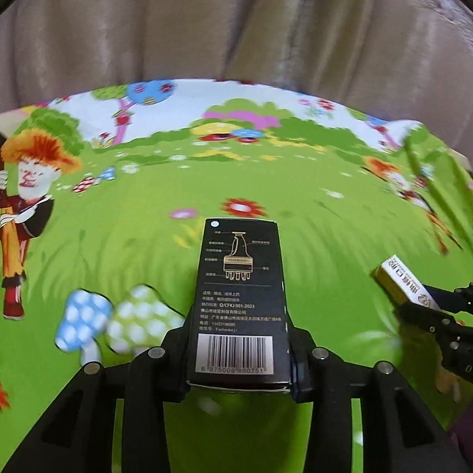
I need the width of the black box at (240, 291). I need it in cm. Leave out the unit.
3.7
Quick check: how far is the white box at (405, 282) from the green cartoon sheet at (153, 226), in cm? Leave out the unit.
23.2
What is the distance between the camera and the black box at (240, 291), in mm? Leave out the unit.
91
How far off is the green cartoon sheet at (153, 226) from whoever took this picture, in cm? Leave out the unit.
18.9
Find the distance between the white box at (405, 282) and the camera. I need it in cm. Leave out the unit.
15.7
